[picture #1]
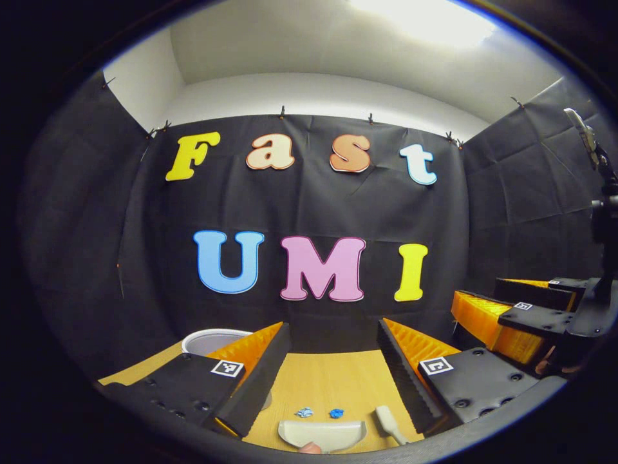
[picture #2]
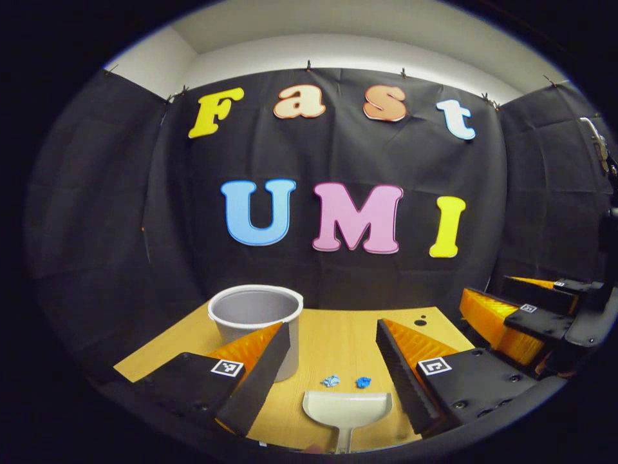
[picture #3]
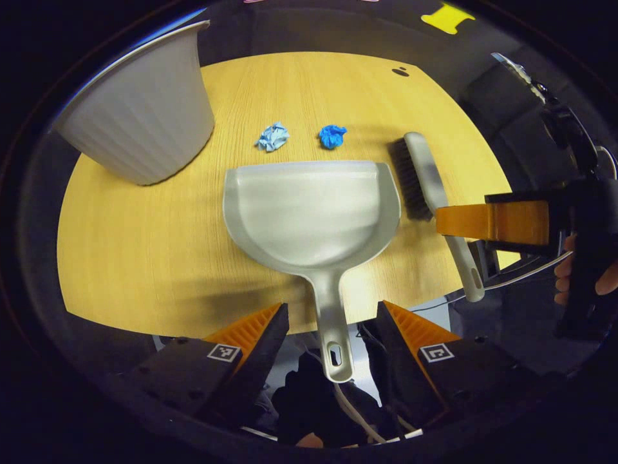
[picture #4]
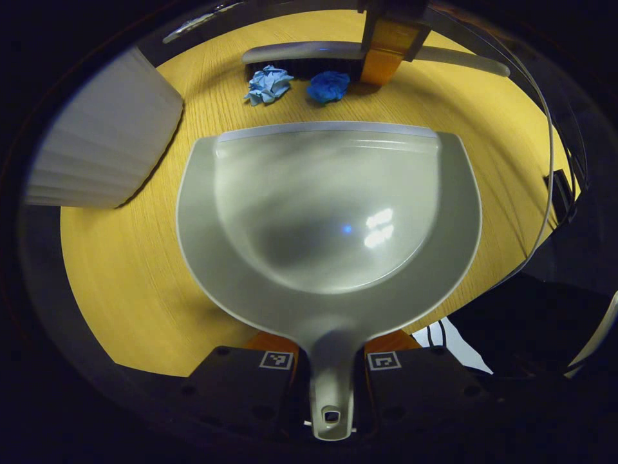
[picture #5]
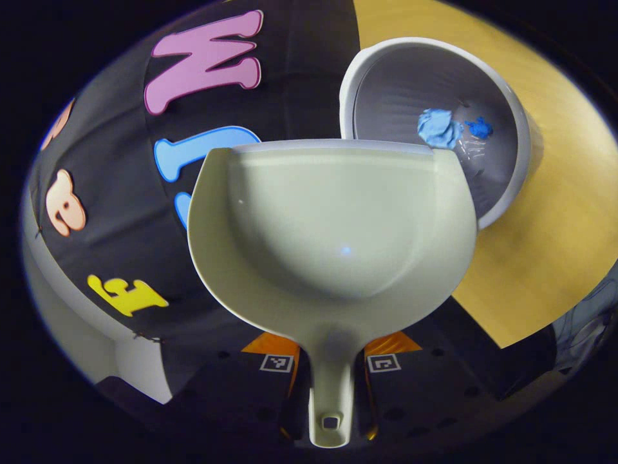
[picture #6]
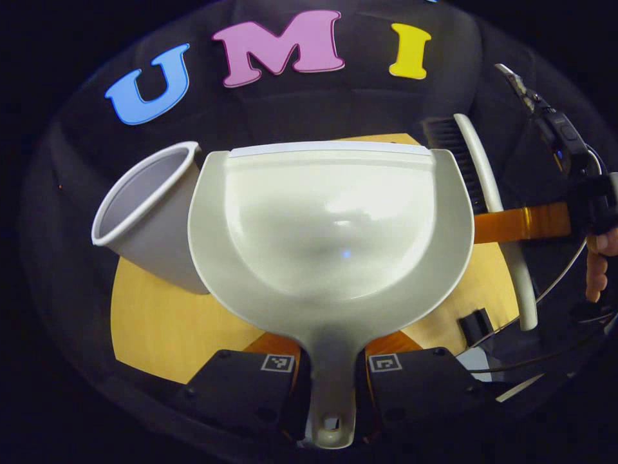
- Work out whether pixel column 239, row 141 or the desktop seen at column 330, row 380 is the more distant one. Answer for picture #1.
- Pixel column 239, row 141.
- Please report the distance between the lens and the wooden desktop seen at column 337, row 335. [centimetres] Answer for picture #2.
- 60.6 centimetres.
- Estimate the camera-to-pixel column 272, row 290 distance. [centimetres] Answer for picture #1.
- 78.2 centimetres.
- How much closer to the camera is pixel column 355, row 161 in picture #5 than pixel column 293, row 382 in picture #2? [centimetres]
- 22.3 centimetres.
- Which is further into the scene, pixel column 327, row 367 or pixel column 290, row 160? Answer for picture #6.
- Pixel column 290, row 160.
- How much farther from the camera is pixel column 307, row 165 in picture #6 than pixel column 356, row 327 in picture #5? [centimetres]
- 3.8 centimetres.
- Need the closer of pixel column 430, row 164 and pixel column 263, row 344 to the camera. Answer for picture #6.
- Pixel column 263, row 344.
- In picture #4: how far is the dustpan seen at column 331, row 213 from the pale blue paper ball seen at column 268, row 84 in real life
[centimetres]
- 13.2 centimetres.
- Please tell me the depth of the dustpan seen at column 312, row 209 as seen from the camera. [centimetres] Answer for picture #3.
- 22.8 centimetres.
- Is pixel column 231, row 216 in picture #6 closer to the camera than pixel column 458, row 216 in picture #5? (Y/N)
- N.
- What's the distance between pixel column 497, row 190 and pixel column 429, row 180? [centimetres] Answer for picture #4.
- 8.5 centimetres.
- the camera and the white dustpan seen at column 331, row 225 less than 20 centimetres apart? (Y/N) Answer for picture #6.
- Y.
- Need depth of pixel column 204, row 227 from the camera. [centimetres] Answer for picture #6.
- 14.7 centimetres.
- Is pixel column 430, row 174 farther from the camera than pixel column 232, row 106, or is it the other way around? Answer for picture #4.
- Pixel column 232, row 106.
